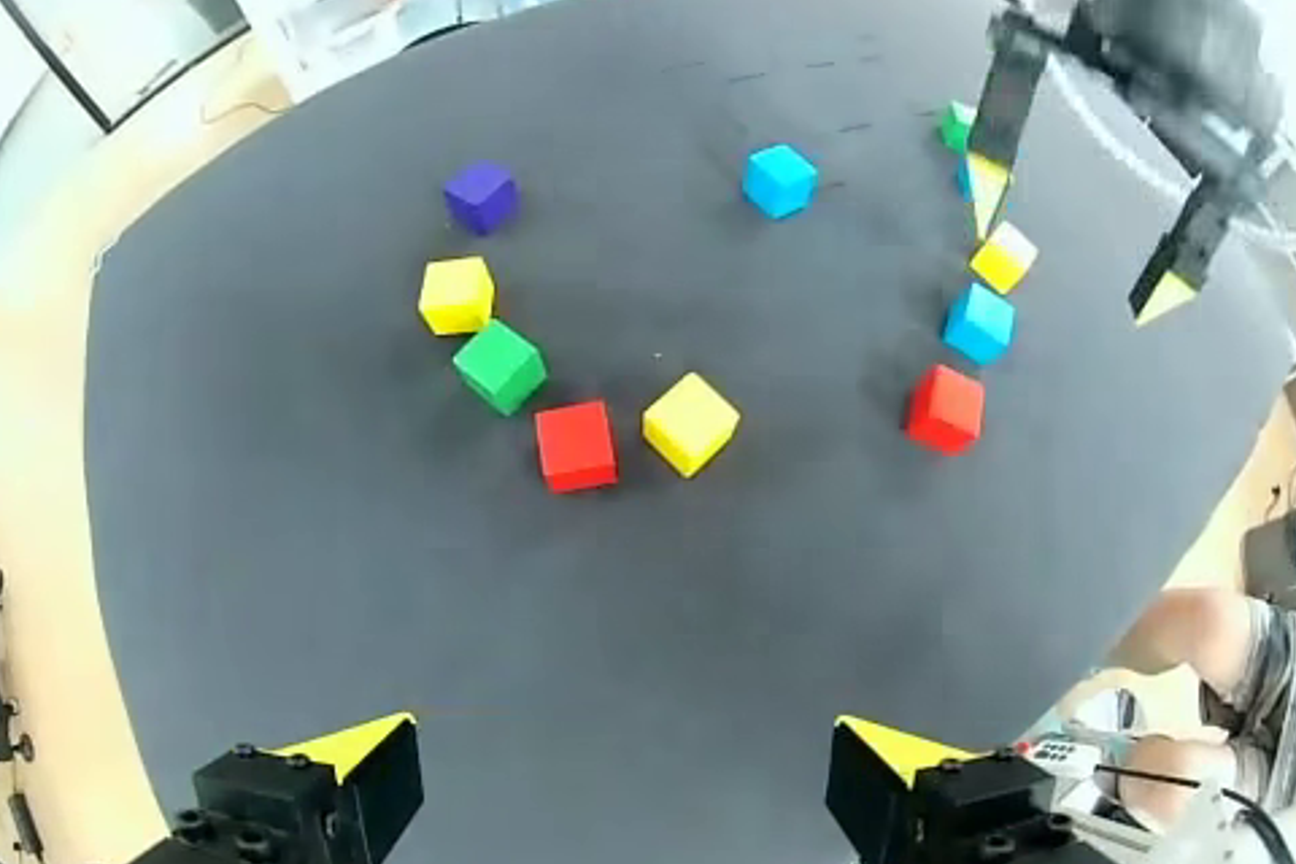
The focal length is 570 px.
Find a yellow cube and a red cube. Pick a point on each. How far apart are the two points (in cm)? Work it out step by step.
Yellow cube: at (689, 422), depth ≈ 24.0 cm
Red cube: at (576, 444), depth ≈ 24.0 cm
Offset in the image plane ≈ 4.9 cm
Depth offset = 24.0 − 24.0 = 0.0 cm
Total distance = √(offset in the image plane² + depth offset²) = √(4.9² + 0.0²) = 4.9 cm
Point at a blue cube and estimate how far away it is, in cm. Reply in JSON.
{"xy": [778, 182], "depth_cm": 27.3}
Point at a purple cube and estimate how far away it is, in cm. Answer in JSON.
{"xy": [479, 195], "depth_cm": 27.6}
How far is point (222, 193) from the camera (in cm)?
33.3
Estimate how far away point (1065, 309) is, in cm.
28.5
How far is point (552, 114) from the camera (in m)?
0.327
